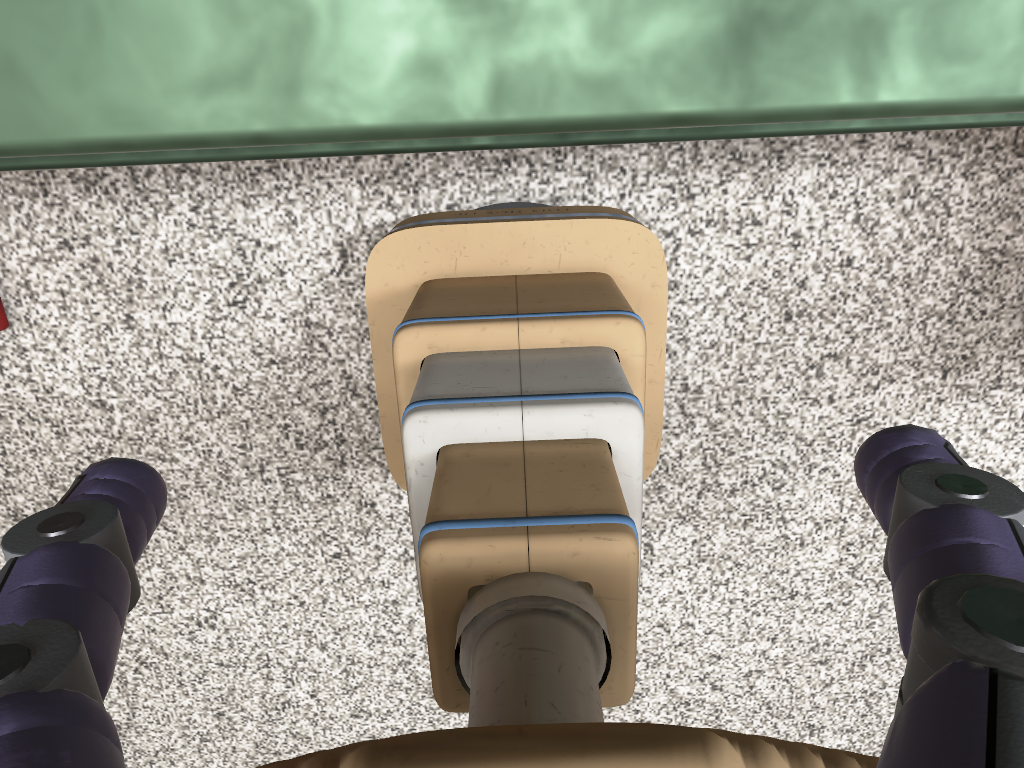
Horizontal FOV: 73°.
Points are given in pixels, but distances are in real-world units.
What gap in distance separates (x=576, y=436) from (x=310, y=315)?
2.694ft

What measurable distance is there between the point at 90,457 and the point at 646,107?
58.00 inches

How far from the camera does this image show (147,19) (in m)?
0.420

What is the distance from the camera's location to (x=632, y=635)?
1.942 feet

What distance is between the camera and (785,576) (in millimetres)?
1601

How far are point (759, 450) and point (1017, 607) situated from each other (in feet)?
4.873

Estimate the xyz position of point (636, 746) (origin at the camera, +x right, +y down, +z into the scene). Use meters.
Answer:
(0.061, 0.177, 0.340)

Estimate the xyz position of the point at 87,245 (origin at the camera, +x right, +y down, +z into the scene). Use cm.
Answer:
(-80.6, -26.3, 132.2)

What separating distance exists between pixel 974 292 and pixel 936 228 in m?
0.160

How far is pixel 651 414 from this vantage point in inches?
48.66

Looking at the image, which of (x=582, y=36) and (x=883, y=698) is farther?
(x=883, y=698)

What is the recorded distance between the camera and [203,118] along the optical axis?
0.440 m

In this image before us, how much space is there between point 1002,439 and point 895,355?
1.067 ft

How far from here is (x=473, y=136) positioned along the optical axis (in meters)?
0.454

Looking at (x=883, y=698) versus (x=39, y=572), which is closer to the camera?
(x=39, y=572)

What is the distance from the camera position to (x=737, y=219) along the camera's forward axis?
131.0 centimetres

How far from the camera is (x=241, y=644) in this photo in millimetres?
1666

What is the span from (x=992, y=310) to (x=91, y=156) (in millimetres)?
1528

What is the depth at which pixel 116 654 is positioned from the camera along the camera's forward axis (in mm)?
96

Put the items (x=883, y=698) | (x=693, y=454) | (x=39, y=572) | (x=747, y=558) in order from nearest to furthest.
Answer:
(x=39, y=572) → (x=693, y=454) → (x=747, y=558) → (x=883, y=698)

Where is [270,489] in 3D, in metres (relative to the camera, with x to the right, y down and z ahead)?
(-0.525, 0.229, 1.514)

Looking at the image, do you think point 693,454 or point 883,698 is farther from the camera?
point 883,698

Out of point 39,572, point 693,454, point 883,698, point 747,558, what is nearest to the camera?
point 39,572
